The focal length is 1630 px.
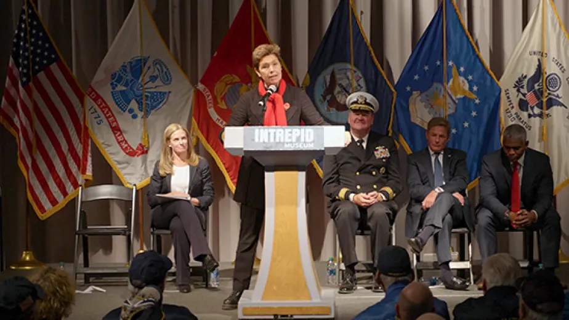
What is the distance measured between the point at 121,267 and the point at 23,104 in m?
1.74

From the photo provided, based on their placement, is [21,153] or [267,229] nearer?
[267,229]

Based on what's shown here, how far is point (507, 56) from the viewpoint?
13.9 m

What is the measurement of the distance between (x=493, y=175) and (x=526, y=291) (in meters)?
6.50

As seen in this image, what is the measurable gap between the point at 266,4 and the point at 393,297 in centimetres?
780

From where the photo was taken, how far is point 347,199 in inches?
449

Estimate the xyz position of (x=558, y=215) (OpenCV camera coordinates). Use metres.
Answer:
(1.91, 0.39, 11.39)

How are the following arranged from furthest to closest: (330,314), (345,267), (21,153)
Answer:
(21,153) > (345,267) > (330,314)

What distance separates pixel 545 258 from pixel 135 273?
5.70 m

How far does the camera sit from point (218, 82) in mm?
13359

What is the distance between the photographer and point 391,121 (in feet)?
42.9

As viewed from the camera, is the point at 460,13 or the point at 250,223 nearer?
the point at 250,223

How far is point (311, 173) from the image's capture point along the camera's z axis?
14102mm

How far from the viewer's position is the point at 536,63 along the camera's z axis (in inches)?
514

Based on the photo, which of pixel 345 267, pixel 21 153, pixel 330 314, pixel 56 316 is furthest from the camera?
pixel 21 153

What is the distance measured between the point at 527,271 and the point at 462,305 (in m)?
5.77

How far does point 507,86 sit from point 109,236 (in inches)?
150

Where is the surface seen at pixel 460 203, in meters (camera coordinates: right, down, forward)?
(1.23, 0.30, 11.41)

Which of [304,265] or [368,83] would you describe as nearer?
[304,265]

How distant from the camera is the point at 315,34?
14.1 m

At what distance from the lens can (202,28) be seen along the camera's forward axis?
46.1 ft

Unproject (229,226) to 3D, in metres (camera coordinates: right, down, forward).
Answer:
(-0.48, 0.58, 14.27)

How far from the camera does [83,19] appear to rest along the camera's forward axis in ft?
46.3
